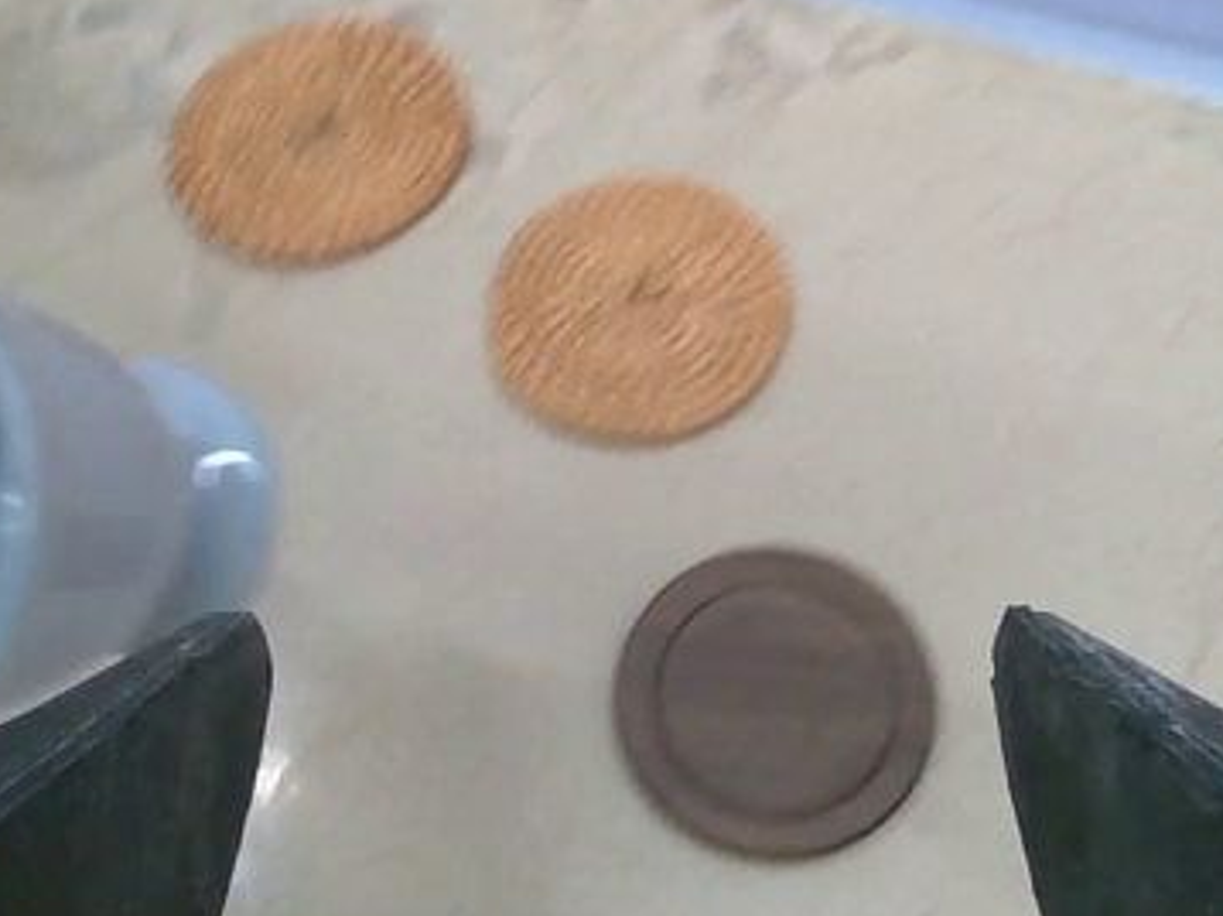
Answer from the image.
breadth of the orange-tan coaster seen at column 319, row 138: 10.6 cm
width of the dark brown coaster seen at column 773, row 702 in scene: 8.9 cm
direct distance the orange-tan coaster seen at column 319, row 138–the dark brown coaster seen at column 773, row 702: 25.5 cm
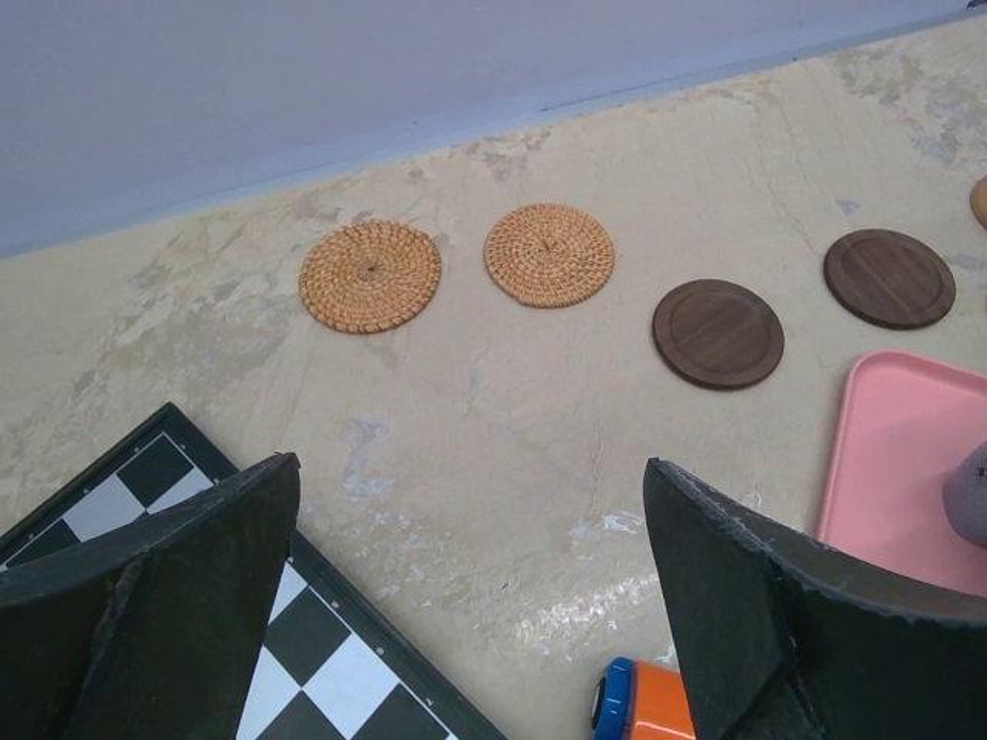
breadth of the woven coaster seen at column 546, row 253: 9.8 cm
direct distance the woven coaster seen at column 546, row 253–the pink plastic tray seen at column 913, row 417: 27.2 cm
